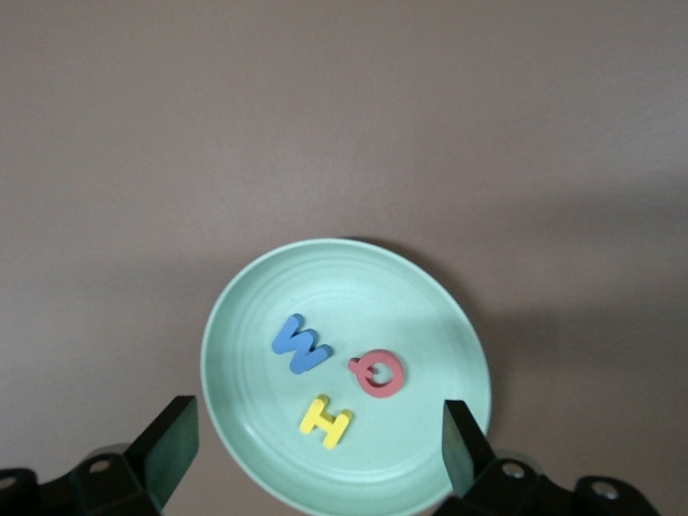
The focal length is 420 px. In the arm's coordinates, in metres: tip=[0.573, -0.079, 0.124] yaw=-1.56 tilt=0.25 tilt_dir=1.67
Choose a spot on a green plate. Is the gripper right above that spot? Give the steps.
Green plate: pixel (367, 300)
Spot straight below the gripper: (377, 333)
Error right in the image ≈ -0.007 m
Error up in the image ≈ 0.022 m
Image right, in the arm's axes = (cos(yaw), sin(yaw)) = (cos(-1.56), sin(-1.56)) = (0.011, -1.000)
Image up, in the arm's axes = (-sin(yaw), cos(yaw)) = (1.000, 0.011)
Move = error right · image right + error up · image up = -0.007 · (0.011, -1.000) + 0.022 · (1.000, 0.011) = (0.022, 0.007) m
Goal = tip + move = (0.573, -0.079) + (0.022, 0.007) = (0.595, -0.072) m
Length of the move = √(0.022² + 0.007²) = 0.023 m
Lined up (within 0.02 m)? 0.023 ≥ 0.02, so no
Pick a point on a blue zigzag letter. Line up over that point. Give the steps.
Blue zigzag letter: pixel (287, 341)
Spot straight below the gripper: (377, 333)
Error right in the image ≈ -0.066 m
Error up in the image ≈ -0.009 m
Image right, in the arm's axes = (cos(yaw), sin(yaw)) = (cos(-1.56), sin(-1.56)) = (0.011, -1.000)
Image up, in the arm's axes = (-sin(yaw), cos(yaw)) = (1.000, 0.011)
Move = error right · image right + error up · image up = -0.066 · (0.011, -1.000) + (-0.009) · (1.000, 0.011) = (-0.010, 0.066) m
Goal = tip + move = (0.573, -0.079) + (-0.010, 0.066) = (0.563, -0.013) m
Length of the move = √((-0.010)² + 0.066²) = 0.067 m
Lined up before moving (within 0.02 m)? 0.067 ≥ 0.02, so no
